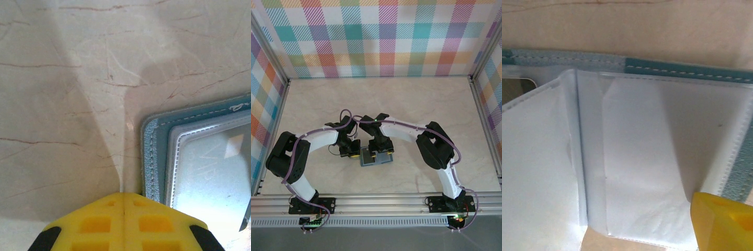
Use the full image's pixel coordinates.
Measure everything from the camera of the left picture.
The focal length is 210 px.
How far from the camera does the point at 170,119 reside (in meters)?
0.077

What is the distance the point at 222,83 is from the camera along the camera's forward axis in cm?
8.4

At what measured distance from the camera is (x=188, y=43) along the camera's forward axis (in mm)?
70

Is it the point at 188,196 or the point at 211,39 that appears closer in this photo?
the point at 211,39

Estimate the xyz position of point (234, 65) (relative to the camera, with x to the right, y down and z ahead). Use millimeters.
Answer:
(44, -24, 82)

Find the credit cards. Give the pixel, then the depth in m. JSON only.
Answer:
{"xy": [230, 167], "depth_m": 0.099}

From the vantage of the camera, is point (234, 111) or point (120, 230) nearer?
point (120, 230)

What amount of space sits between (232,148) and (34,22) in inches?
3.58

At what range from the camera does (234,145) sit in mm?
93

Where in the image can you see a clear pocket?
(178, 151)

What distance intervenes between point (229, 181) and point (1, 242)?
0.107 meters

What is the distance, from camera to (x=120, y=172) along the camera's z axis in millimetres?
86

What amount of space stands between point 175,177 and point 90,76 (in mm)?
54

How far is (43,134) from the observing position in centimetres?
6.6

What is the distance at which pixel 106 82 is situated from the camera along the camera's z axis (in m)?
0.066

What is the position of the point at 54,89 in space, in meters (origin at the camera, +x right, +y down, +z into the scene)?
(-0.021, -0.011, 0.061)

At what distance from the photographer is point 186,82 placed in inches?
3.04
